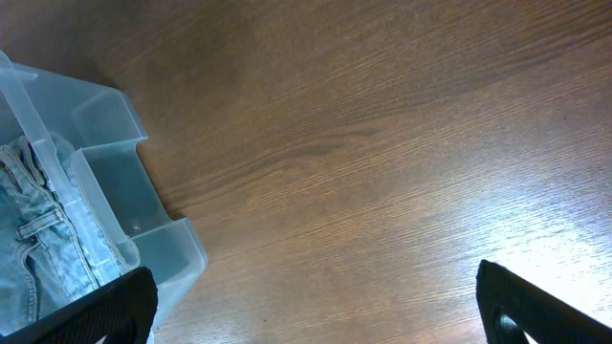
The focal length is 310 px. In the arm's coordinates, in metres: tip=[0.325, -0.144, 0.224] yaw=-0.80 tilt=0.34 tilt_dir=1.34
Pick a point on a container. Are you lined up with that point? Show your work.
Container: pixel (52, 103)
Spot straight below the gripper: (346, 172)
Gap right in the image ≈ -0.282 m
Gap up in the image ≈ 0.069 m
Image right, in the arm's axes = (cos(yaw), sin(yaw)) = (cos(-0.80), sin(-0.80)) = (0.697, -0.717)
Image up, in the arm's axes = (-sin(yaw), cos(yaw)) = (0.717, 0.697)
Move = gap right · image right + gap up · image up = -0.282 · (0.697, -0.717) + 0.069 · (0.717, 0.697) = (-0.147, 0.250) m
Goal = tip + move = (0.325, -0.144) + (-0.147, 0.250) = (0.178, 0.106) m
Distance to move = √((-0.147)² + 0.250²) = 0.290 m
Lined up (within 0.02 m)? 0.290 ≥ 0.02, so no
